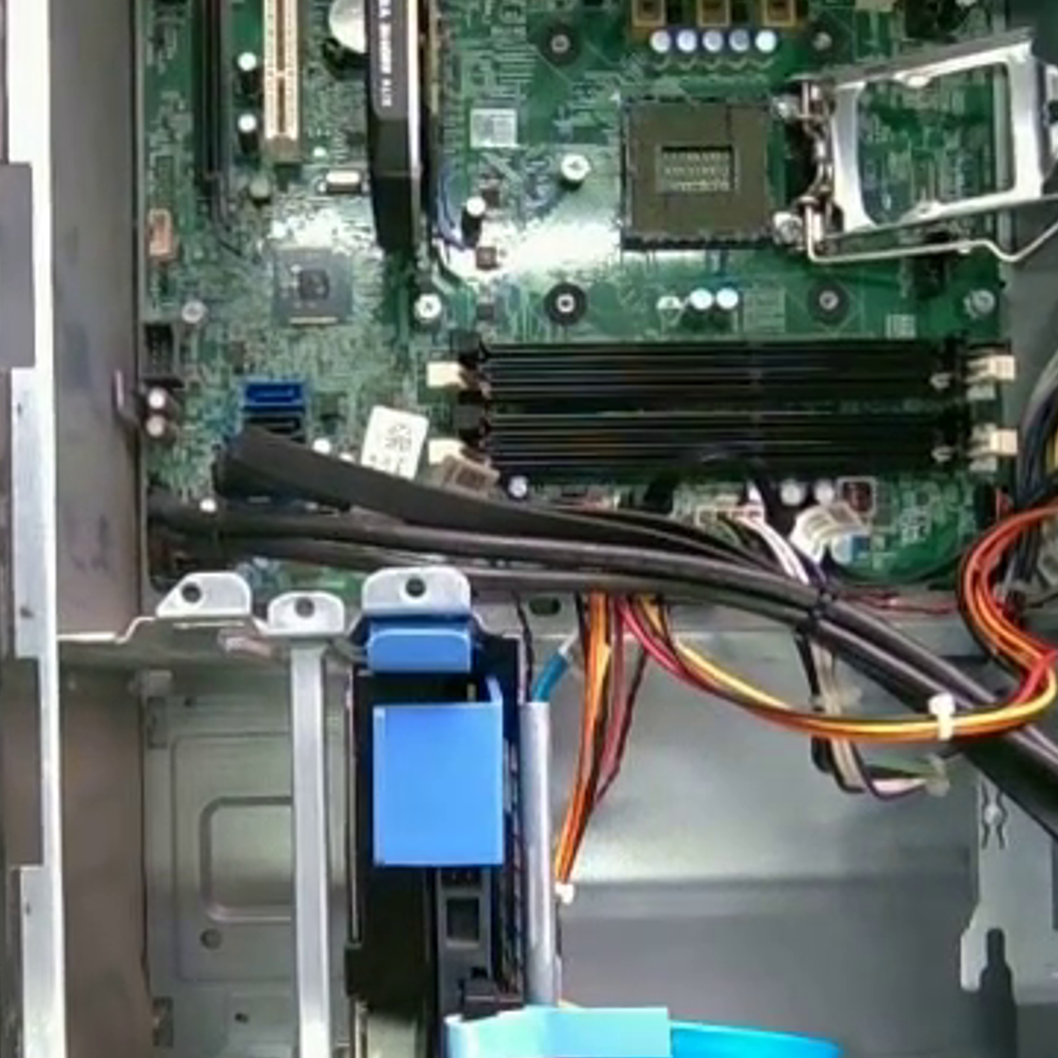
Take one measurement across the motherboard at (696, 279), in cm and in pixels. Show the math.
Real size ≈ 24.3 cm
Endpoints: (142, 279), (997, 279)
Apparent size = 997 - 142 = 855 px
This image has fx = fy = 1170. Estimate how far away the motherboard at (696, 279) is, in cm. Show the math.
Depth = focal length × real size / apparent size = 1170 × 24.3 / 855 = 33.3 cm
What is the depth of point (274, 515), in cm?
27.4
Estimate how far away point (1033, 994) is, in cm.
28.6
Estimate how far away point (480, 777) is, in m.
0.19
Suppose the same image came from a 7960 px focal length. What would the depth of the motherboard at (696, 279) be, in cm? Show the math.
Depth = focal length × real size / apparent size = 7960 × 24.3 / 855 = 226.2 cm
